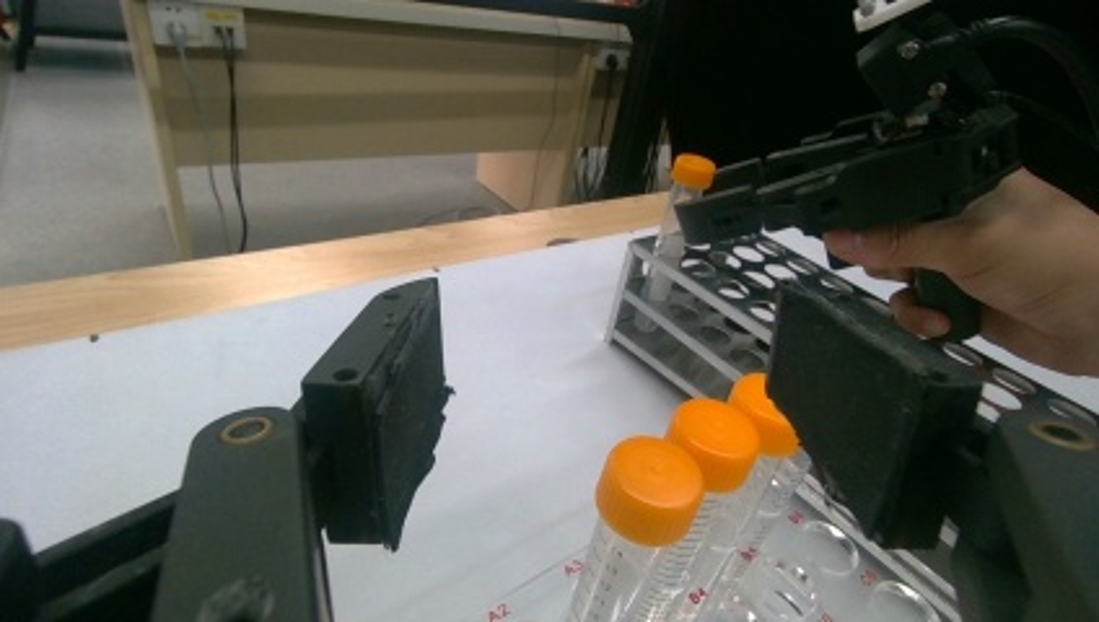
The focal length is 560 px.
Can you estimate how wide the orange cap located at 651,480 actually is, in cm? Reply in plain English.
The span of the orange cap located at 651,480 from edge to edge is 1.9 centimetres.
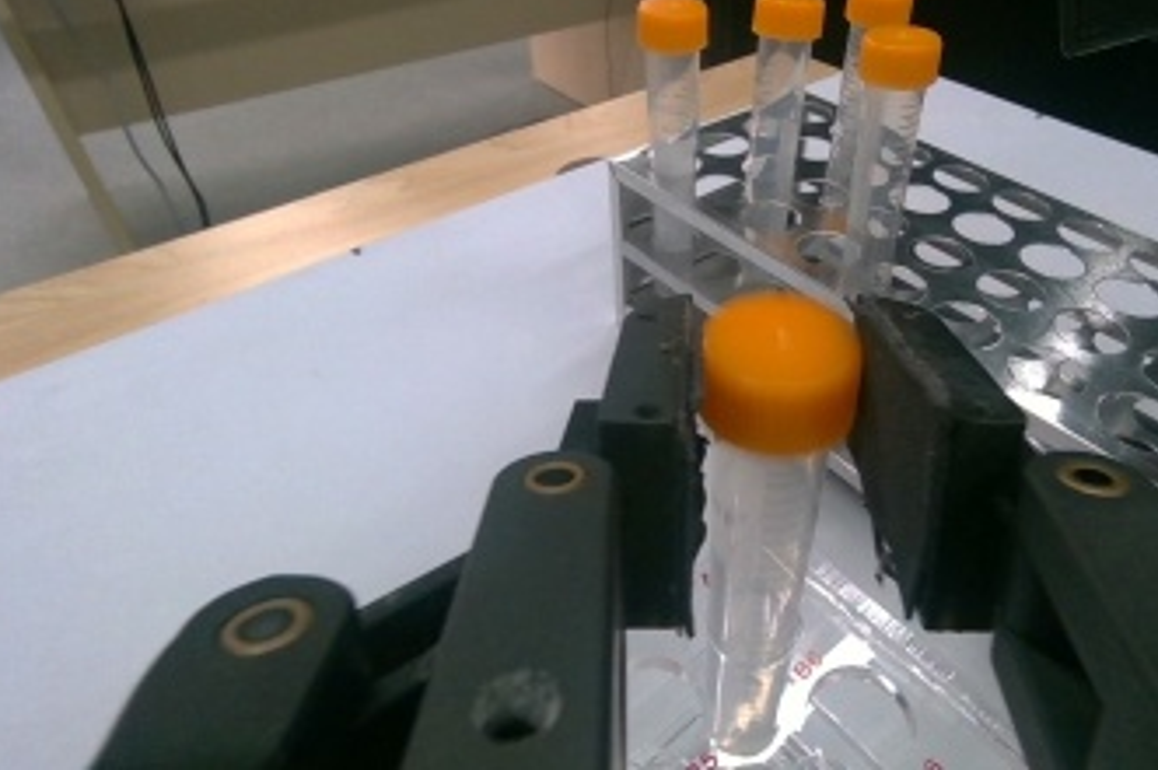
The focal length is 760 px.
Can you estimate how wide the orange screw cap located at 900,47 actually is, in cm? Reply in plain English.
The span of the orange screw cap located at 900,47 from edge to edge is 2.0 centimetres.
